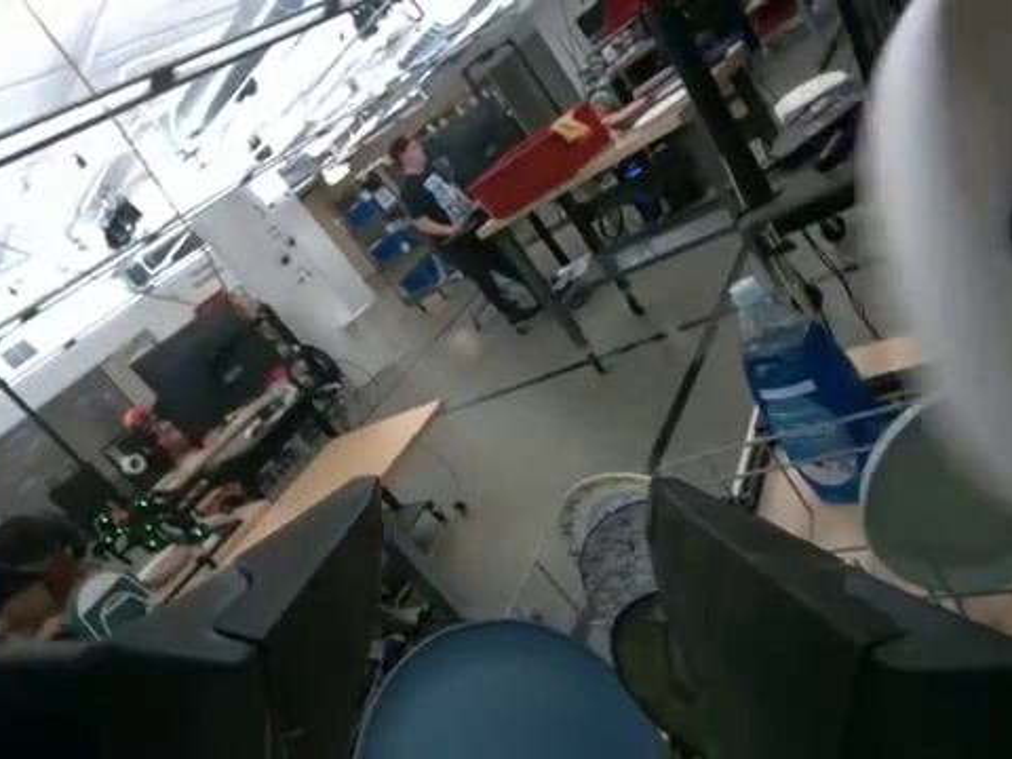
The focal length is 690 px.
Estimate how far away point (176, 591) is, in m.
2.367
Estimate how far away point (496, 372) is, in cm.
461.2
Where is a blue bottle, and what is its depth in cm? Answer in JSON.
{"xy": [808, 386], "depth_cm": 70.3}
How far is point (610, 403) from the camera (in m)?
3.240
